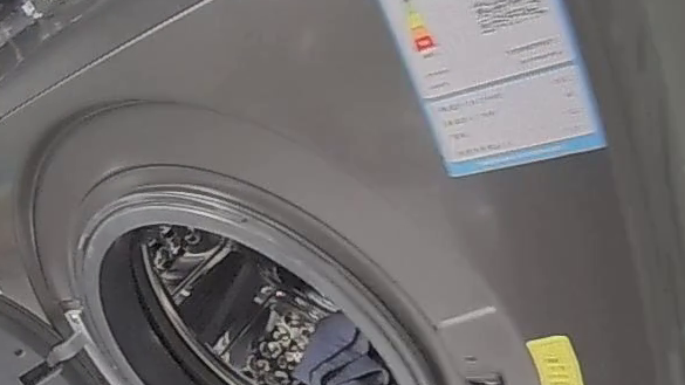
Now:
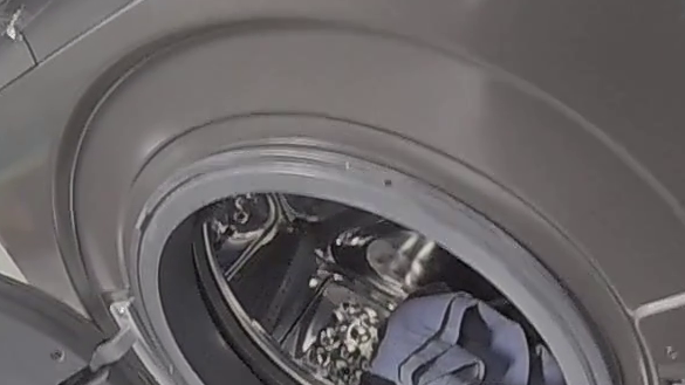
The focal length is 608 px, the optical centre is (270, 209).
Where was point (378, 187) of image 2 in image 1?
[246, 225]
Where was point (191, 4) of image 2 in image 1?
[101, 86]
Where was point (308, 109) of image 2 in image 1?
[189, 164]
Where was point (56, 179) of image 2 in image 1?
[18, 207]
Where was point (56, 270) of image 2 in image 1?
[22, 283]
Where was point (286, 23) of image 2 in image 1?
[165, 103]
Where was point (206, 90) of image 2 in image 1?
[120, 146]
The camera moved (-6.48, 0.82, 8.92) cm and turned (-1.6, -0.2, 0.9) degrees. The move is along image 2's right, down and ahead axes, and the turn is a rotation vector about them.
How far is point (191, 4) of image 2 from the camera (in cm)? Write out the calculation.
Same point in image 1: (101, 86)
Lens distortion: too large to triangulate
Depth ≈ 25.4 cm
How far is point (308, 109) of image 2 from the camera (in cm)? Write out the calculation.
Same point in image 1: (189, 164)
Lens distortion: small
Corrected for the turn = (189, 164) rotated by (1.6, 0.2, -0.9) degrees = (190, 148)
Shift in x = 190 - 308 = -118 px
Pixels from centre = 190 - 270 = -80 px
Depth = (focal length * move right - pixels from centre * move ahead) / shift = (608 * (-6.48) - (-80) * 8.92) / (-118) = (-3939.84 - (-713.6)) / (-118) = -3226.24 / (-118) = 27.3 cm
